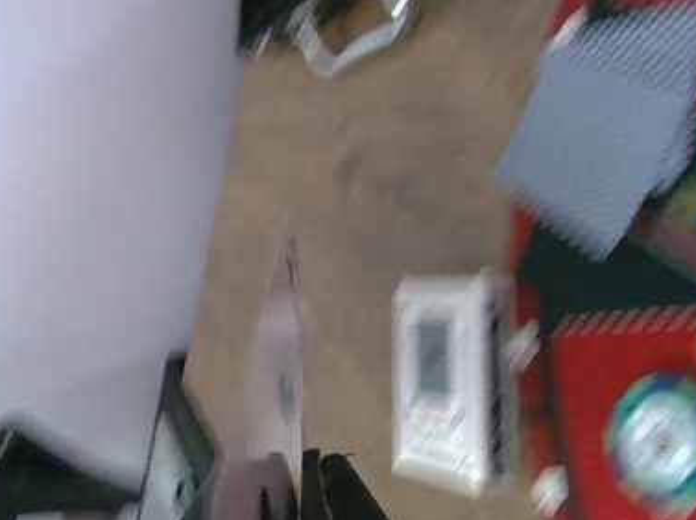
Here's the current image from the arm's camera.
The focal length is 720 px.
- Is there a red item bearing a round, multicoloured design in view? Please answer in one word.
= Yes
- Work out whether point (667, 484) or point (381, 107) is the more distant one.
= point (381, 107)
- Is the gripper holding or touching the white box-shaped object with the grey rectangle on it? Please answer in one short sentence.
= No, the gripper is not holding or touching that object.
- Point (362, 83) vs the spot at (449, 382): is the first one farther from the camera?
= Yes
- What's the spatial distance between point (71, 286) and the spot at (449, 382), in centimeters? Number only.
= 47.3
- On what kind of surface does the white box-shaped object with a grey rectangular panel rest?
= A plain brown surface
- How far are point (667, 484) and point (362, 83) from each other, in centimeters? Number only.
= 29.0
